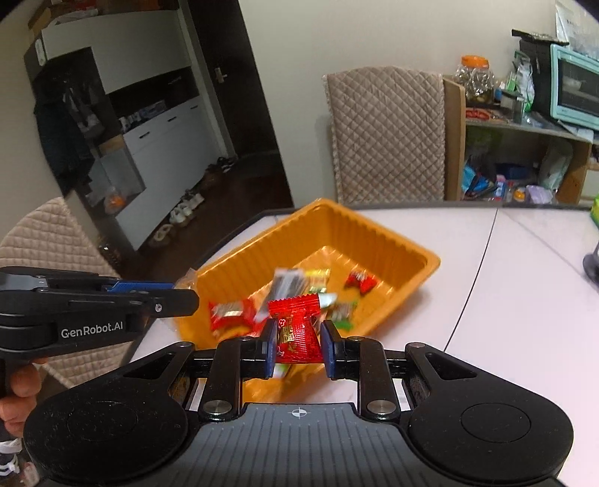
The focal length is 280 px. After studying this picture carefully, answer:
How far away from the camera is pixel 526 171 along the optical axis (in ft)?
2.865

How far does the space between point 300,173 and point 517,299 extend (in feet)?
4.084

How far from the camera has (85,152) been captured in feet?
4.690

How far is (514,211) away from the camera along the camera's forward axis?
0.405 m

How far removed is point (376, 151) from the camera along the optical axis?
0.961 metres

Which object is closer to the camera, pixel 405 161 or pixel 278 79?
pixel 405 161

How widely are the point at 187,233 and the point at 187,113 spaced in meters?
1.238

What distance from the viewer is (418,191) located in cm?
100.9

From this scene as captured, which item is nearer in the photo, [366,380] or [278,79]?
[366,380]

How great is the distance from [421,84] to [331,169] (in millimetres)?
647

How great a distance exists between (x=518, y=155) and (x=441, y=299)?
3.893 feet

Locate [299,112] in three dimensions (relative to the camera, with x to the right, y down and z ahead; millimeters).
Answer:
(4, -667, 1157)

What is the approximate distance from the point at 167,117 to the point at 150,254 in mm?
1225

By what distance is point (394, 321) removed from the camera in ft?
1.034

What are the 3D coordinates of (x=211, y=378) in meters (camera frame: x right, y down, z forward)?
(-0.024, 0.032, 0.069)

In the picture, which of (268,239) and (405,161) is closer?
(268,239)

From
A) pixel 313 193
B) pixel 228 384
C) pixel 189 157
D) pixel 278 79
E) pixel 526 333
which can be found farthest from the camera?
pixel 189 157

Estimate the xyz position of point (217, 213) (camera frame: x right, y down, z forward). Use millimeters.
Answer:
(-669, -379, 2227)

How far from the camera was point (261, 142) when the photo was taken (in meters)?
2.842

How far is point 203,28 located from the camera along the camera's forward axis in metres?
2.044

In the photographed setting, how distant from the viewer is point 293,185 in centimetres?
145.1

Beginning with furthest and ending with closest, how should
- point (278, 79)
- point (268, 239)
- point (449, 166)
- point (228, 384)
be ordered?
point (278, 79) > point (449, 166) > point (268, 239) > point (228, 384)

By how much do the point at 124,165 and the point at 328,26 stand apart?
175.2 centimetres
